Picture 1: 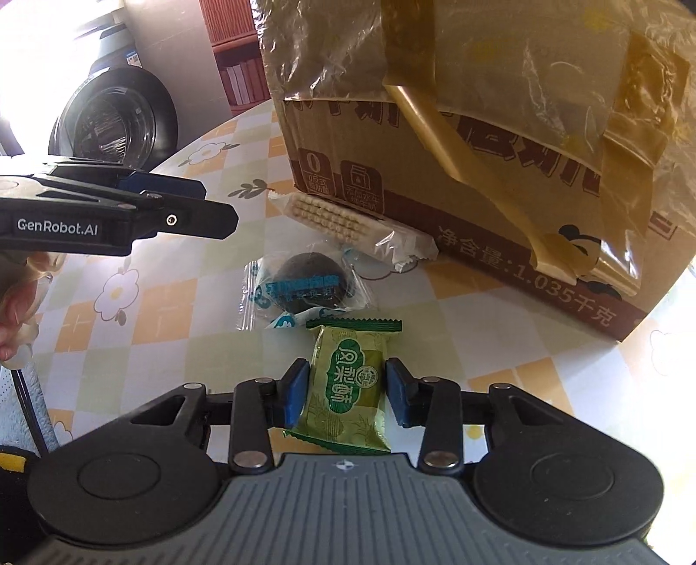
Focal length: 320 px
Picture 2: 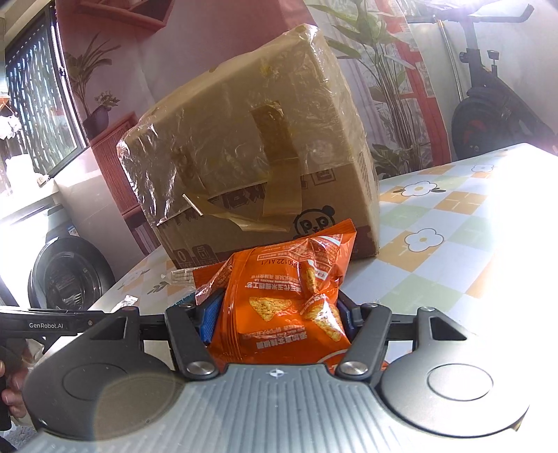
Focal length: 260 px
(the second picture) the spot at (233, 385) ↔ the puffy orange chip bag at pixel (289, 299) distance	59 mm
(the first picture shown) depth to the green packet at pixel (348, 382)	120 mm
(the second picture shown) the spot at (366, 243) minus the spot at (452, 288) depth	77 mm
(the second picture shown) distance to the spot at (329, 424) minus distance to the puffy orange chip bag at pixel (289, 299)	-68 mm
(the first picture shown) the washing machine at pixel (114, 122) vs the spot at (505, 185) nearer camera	The spot at (505, 185)
